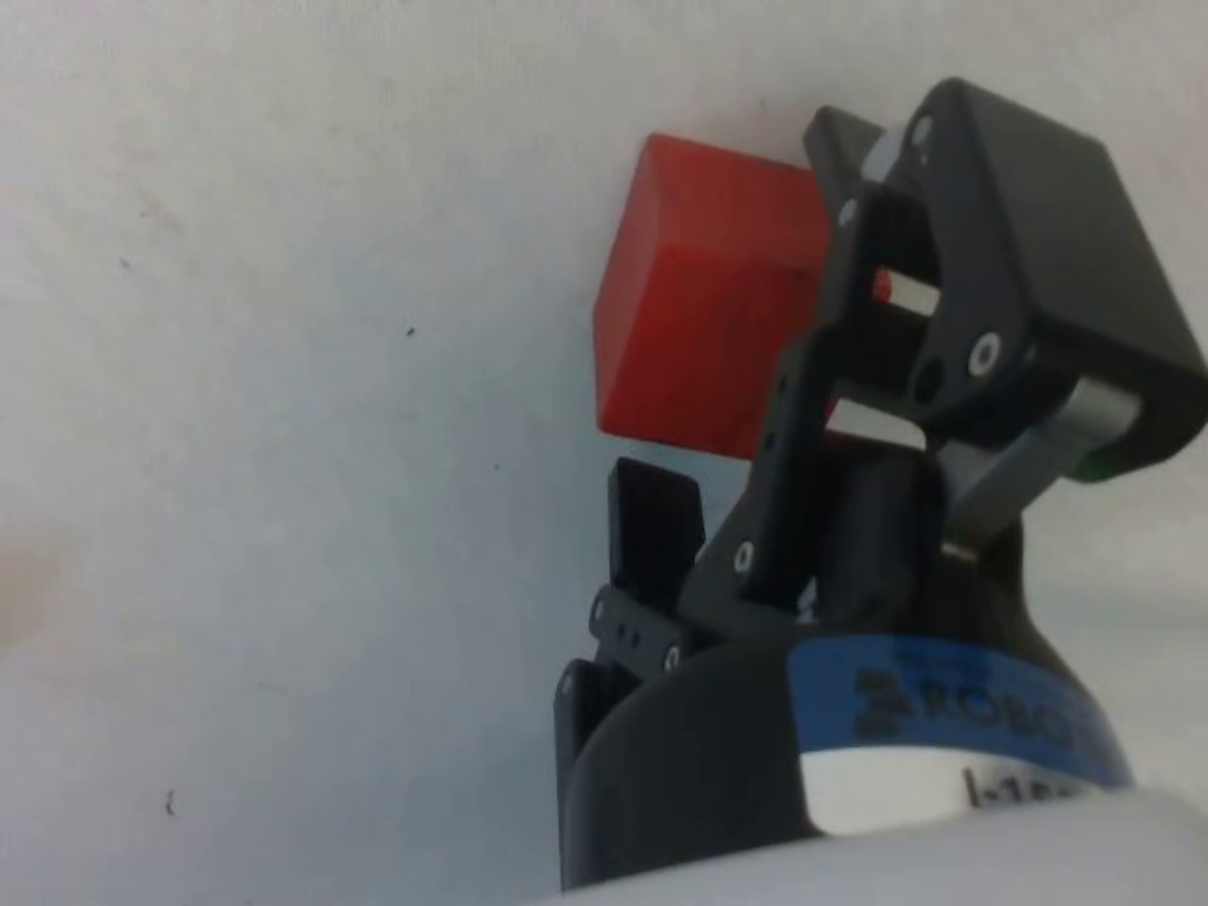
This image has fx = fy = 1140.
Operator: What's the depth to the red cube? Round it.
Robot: 22 cm
